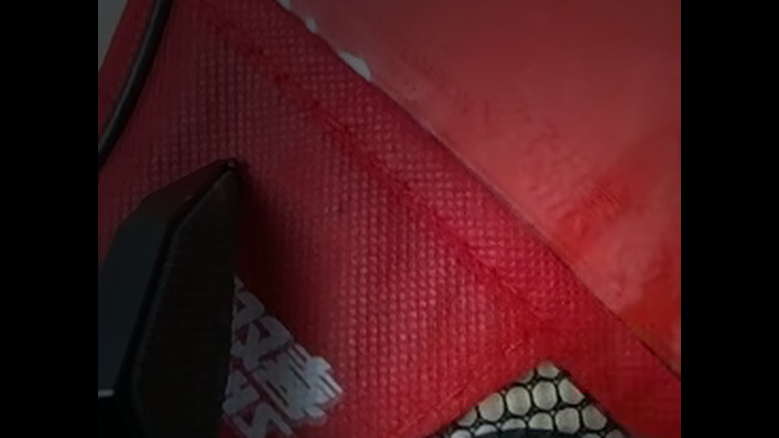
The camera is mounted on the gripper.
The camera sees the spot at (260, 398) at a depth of 13.8 cm.
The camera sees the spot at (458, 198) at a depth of 13.6 cm.
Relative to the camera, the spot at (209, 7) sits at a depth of 14.1 cm.
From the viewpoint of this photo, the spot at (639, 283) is 13.5 cm away.
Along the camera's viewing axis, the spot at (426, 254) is 13.5 cm out.
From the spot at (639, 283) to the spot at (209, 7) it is 8.5 cm.
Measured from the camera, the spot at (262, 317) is 13.9 cm away.
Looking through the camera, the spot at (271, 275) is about 13.9 cm away.
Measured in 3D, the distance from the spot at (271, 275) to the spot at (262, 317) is 0.7 cm.
